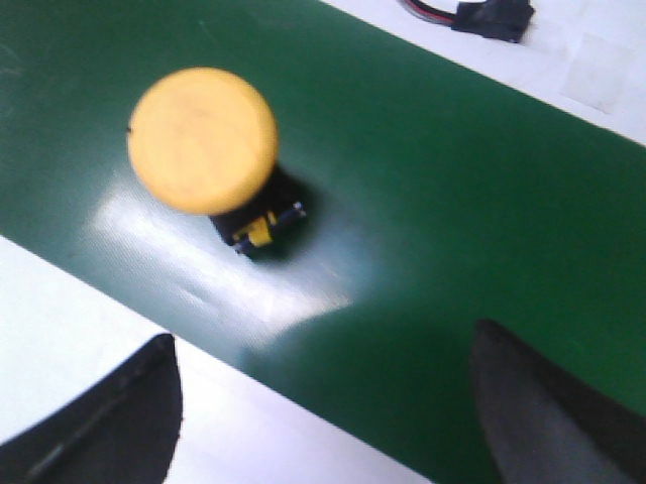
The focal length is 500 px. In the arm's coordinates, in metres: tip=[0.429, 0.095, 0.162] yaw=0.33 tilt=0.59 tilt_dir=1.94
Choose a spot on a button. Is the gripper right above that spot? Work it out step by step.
Button: pixel (203, 139)
Where the gripper would land: (337, 359)
Offset right in the image ≈ -0.027 m
Offset up in the image ≈ 0.051 m
Image right, in the arm's axes = (cos(yaw), sin(yaw)) = (cos(0.33), sin(0.33)) = (0.946, 0.324)
Image up, in the arm's axes = (-sin(yaw), cos(yaw)) = (-0.324, 0.946)
Move = offset right × image right + offset up × image up = -0.027 × (0.946, 0.324) + 0.051 × (-0.324, 0.946) = (-0.042, 0.039) m
New position = tip + move = (0.429, 0.095) + (-0.042, 0.039) = (0.387, 0.134) m
Distance to move = √((-0.042)² + 0.039²) = 0.057 m
Lined up (within 0.02 m)? 0.057 ≥ 0.02, so no
